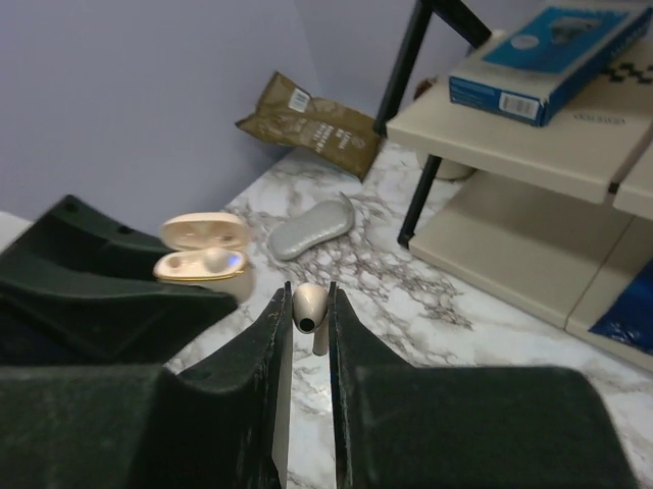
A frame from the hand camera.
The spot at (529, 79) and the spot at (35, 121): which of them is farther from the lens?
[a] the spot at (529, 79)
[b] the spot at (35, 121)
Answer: [b]
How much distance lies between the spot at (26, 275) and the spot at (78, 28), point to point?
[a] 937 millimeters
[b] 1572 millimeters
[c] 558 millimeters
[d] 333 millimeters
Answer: [c]
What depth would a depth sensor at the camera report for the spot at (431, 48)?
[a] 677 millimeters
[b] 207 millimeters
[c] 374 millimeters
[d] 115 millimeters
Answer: [a]
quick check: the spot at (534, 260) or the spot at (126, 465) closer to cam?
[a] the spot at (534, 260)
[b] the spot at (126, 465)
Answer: [b]
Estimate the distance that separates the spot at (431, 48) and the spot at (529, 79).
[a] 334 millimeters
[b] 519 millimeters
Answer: [a]
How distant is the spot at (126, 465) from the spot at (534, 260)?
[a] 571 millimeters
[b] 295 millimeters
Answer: [a]
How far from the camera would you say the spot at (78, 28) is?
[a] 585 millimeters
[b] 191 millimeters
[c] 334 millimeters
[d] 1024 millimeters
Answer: [a]
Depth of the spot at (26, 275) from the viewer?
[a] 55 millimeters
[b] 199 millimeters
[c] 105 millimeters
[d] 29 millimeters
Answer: [b]
